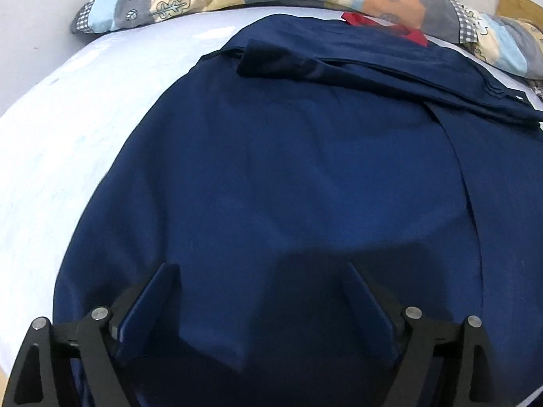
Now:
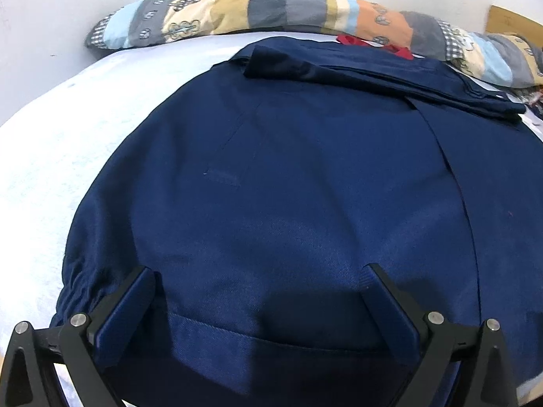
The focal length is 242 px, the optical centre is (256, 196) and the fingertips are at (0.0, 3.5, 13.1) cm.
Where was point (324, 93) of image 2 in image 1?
[331, 98]
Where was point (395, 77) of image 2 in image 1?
[410, 74]
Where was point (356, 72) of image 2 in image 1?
[366, 68]
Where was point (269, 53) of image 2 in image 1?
[266, 49]
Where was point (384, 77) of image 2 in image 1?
[398, 74]
